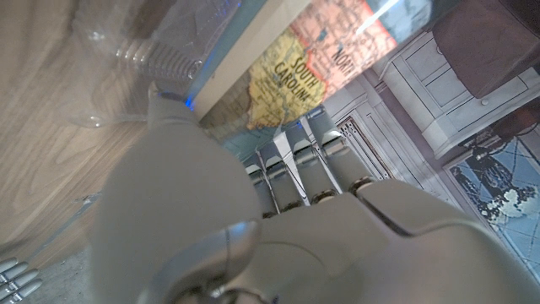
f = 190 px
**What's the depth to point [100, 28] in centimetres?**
11.2

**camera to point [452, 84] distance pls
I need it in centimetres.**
39.0

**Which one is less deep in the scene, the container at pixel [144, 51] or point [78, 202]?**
container at pixel [144, 51]

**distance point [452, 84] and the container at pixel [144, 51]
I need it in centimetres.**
54.3

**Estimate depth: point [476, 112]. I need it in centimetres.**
38.3

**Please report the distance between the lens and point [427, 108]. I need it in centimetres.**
40.7

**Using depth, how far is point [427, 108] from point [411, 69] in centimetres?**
8.5

